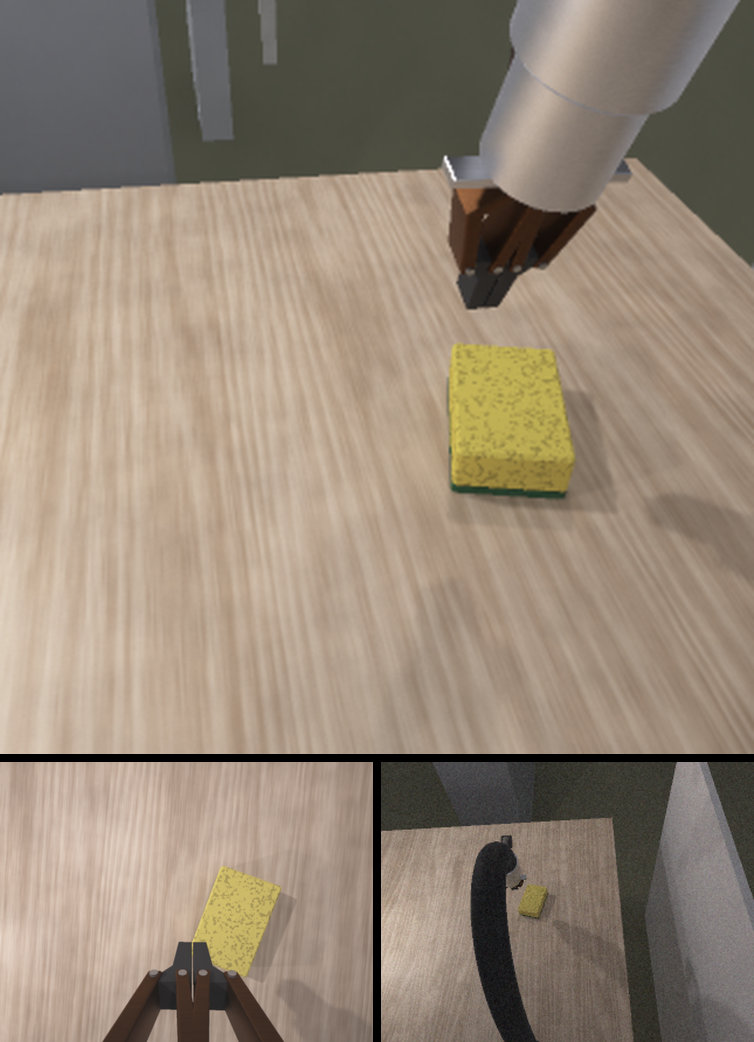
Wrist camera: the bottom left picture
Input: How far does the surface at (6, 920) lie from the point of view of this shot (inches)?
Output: 11.9 inches
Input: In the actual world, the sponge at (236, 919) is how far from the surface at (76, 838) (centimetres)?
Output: 23.5 centimetres
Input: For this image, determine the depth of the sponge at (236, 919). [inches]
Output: 9.4 inches
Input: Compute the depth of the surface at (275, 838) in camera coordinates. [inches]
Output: 10.5 inches
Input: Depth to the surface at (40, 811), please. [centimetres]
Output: 29.5 centimetres
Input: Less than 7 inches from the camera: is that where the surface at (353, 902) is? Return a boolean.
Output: false
